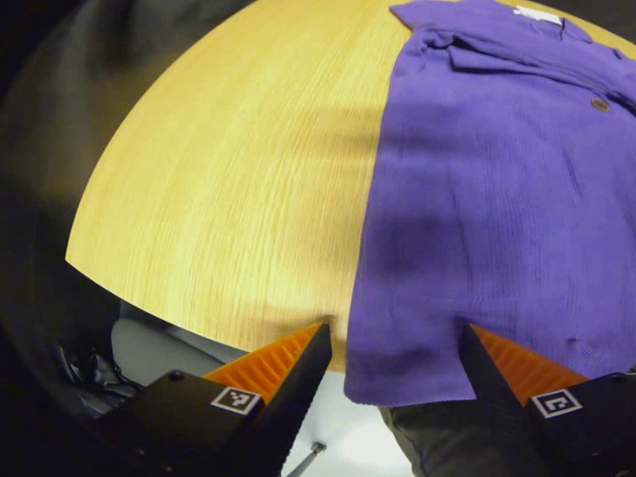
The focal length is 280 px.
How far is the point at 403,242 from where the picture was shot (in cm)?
16.6

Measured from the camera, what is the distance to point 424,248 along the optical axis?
0.528 feet

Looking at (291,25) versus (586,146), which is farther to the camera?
(291,25)

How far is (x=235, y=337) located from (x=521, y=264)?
7.98 inches

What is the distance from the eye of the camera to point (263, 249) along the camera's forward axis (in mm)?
198

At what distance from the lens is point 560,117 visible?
15.7 cm

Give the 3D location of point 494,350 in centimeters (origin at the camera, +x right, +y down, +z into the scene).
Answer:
(7.7, 6.3, 10.1)

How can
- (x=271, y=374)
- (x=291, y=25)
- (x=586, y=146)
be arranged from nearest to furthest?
(x=271, y=374), (x=586, y=146), (x=291, y=25)

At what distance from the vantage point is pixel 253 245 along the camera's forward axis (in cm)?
20.0

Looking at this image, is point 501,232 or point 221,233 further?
point 221,233

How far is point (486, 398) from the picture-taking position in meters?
0.08

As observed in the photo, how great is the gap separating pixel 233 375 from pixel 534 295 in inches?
6.84

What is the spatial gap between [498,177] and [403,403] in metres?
0.19

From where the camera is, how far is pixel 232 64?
29.7 centimetres

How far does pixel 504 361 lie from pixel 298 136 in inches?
8.99

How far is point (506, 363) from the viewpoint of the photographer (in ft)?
0.29

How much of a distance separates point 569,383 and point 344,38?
414 millimetres

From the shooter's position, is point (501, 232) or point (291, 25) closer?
point (501, 232)

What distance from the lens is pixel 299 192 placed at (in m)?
0.20

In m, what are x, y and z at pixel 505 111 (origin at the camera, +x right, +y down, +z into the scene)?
(0.155, -0.128, 0.176)

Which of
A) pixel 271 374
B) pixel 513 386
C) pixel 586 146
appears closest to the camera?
pixel 513 386

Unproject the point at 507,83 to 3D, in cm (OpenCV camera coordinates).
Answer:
(17.3, -17.5, 18.4)
